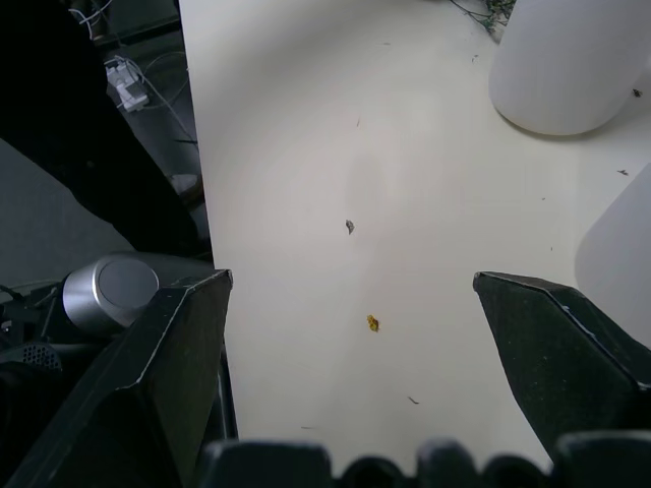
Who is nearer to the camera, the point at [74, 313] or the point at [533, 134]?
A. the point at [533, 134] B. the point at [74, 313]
A.
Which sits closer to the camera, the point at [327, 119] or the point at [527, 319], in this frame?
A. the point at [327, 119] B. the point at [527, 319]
B.
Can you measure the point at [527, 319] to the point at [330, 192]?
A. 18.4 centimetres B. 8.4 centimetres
A.
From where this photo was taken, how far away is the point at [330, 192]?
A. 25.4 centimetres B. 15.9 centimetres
A.
